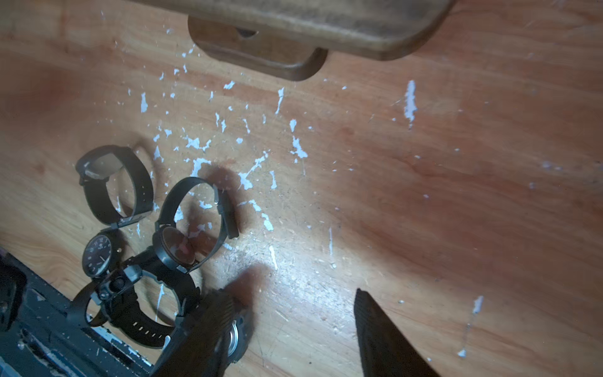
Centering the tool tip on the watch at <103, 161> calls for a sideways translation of 7 inches left.
